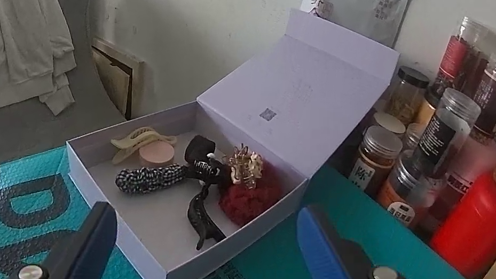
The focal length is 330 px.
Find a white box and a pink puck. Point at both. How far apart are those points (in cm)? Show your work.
White box: at (293, 101), depth ≈ 48.1 cm
Pink puck: at (156, 154), depth ≈ 45.1 cm
Gap across the image ≈ 21.3 cm
Depth gap = 48.1 - 45.1 = 3.0 cm
Distance = √(gap across the image² + depth gap²) = √(21.3² + 3.0²) = 21.5 cm
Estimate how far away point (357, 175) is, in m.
0.43
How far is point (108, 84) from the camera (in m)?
1.13
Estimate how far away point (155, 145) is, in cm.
46.6
